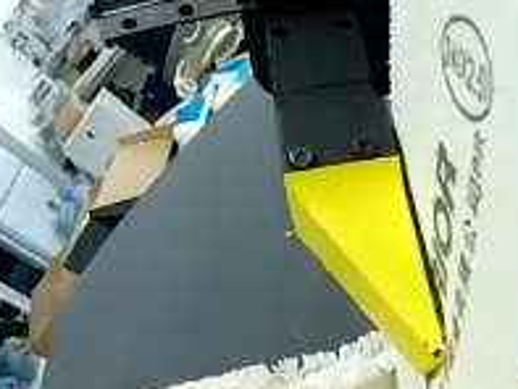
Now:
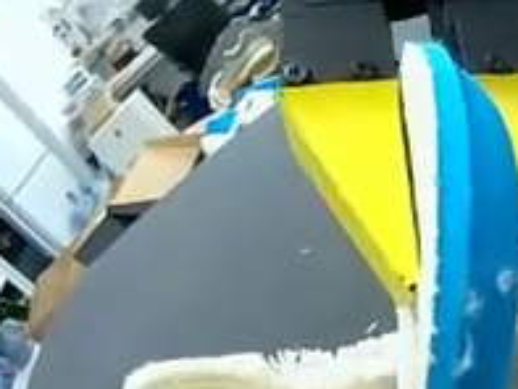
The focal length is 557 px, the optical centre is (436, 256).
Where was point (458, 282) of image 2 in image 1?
moved
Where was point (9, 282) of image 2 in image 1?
[4, 301]
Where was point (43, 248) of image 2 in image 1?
[33, 261]
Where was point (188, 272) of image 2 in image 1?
[179, 272]
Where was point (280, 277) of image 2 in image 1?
[271, 267]
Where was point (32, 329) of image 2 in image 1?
[34, 344]
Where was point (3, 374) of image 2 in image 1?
out of view
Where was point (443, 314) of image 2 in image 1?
moved
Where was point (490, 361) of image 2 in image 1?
moved
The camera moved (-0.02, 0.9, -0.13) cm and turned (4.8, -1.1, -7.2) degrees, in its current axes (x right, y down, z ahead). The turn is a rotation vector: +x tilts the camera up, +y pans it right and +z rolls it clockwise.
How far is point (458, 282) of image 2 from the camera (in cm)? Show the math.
In image 1: it moved, so can't triangulate
Depth by eye ≈ 7.2 cm
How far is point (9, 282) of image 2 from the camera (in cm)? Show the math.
In image 1: (4, 301)
Lens distortion: too large to triangulate
Depth by eye ≈ 278.6 cm
